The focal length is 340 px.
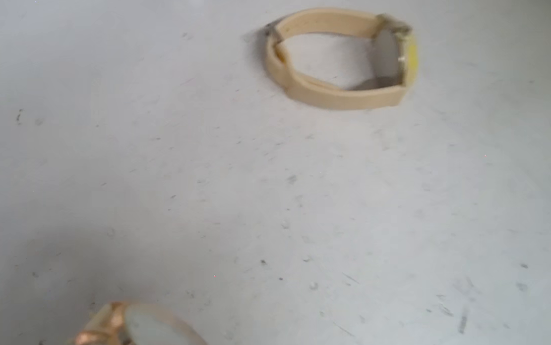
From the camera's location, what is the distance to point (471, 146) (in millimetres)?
193

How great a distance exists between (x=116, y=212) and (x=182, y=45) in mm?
94

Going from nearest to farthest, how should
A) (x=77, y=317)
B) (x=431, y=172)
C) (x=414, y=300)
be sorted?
(x=77, y=317)
(x=414, y=300)
(x=431, y=172)

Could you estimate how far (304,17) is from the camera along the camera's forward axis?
0.185 metres

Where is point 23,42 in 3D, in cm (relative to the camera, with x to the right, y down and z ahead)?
(-14.2, -6.9, 17.5)

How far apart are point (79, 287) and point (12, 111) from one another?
0.096 metres

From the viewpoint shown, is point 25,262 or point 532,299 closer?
point 25,262

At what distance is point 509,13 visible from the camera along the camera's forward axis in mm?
223

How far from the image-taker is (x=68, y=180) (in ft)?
0.511

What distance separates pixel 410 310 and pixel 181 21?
7.16 inches

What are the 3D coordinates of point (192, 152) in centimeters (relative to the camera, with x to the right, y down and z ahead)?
(-4.3, -1.0, 17.0)

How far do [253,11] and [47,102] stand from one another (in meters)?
0.123

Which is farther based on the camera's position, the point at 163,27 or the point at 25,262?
the point at 163,27

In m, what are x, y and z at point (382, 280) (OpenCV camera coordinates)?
(0.048, 0.047, 0.165)

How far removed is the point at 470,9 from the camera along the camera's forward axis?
0.220 meters

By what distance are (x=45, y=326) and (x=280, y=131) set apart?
0.142 meters

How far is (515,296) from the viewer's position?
0.565 ft

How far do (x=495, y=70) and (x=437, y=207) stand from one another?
82mm

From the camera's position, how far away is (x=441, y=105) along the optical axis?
0.198 meters

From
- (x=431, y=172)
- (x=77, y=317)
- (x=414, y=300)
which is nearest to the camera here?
(x=77, y=317)

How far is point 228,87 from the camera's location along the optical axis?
184mm

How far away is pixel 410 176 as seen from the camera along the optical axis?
18.3cm

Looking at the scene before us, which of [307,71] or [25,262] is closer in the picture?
[25,262]
